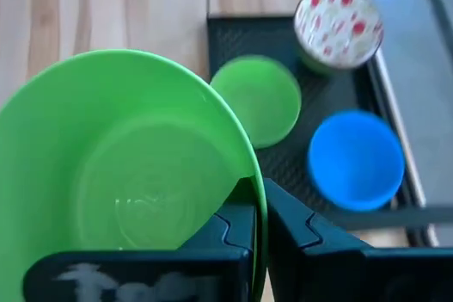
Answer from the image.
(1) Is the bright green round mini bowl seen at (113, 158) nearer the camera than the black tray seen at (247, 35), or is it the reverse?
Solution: the bright green round mini bowl
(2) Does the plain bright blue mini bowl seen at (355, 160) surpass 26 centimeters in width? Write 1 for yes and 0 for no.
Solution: 0
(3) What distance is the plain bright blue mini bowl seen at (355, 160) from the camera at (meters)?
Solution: 0.382 meters
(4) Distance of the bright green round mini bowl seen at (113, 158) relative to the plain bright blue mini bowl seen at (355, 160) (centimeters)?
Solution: 32.9 centimeters
